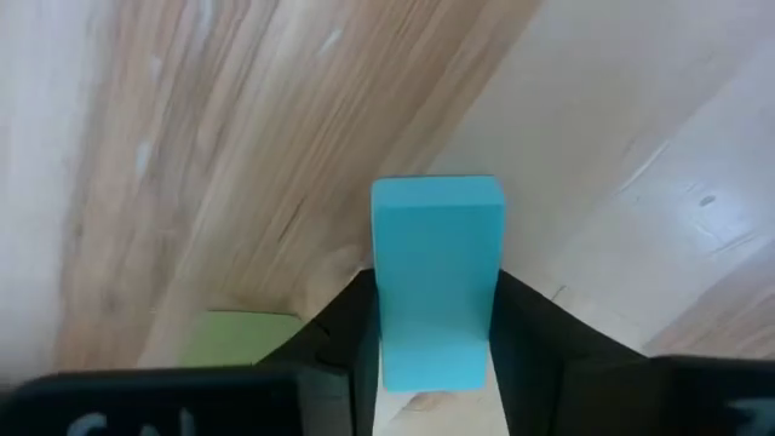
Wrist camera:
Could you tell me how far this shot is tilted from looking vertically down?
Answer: ~29 deg
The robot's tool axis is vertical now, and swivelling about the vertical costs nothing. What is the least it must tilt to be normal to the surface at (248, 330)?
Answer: ~76 deg
